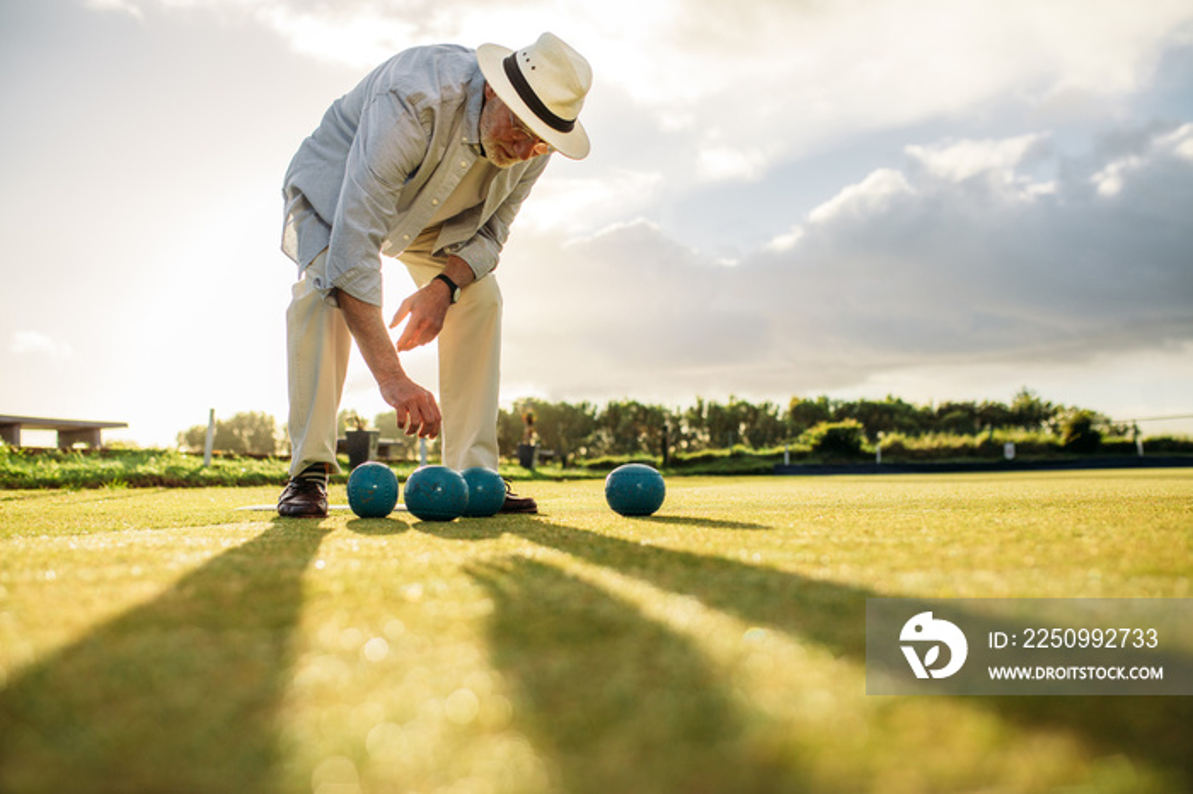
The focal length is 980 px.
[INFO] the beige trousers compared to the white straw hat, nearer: The white straw hat
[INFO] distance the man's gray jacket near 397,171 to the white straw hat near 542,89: 0.37 m
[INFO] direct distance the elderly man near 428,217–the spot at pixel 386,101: 0.33 m
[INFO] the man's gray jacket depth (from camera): 2.16 m
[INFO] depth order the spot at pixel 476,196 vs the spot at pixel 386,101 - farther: The spot at pixel 476,196
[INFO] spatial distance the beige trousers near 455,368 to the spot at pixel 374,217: 0.53 m
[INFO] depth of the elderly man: 2.38 m
